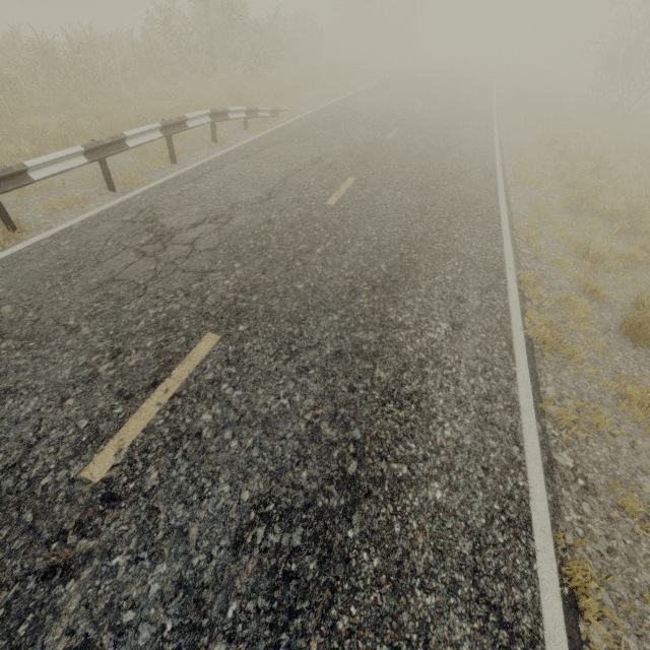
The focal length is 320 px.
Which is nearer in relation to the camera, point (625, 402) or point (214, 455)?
point (214, 455)

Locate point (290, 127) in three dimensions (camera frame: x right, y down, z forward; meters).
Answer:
(-1.15, -6.65, 10.94)

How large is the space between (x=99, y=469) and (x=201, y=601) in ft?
4.29

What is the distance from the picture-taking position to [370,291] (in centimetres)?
474

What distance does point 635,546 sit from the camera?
2.90 meters

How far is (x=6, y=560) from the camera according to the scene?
2.18m

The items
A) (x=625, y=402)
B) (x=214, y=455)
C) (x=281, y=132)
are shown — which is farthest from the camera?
(x=281, y=132)

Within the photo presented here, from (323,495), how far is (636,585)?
8.85ft

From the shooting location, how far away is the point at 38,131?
764 cm

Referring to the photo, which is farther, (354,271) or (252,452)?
(354,271)

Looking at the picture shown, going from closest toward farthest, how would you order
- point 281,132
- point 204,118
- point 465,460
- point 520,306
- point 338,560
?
point 338,560 < point 465,460 < point 520,306 < point 204,118 < point 281,132

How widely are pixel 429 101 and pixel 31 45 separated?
1617 centimetres

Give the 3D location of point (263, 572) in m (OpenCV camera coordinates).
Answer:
(-0.43, 1.75, 2.29)

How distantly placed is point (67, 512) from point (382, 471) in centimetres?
248

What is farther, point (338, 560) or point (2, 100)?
point (2, 100)

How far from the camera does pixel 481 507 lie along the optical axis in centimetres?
283

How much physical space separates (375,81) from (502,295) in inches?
890

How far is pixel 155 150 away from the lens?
27.3 feet

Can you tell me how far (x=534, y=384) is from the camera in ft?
13.1

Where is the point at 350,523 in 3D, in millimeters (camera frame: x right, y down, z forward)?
(206, 1582, 2590)
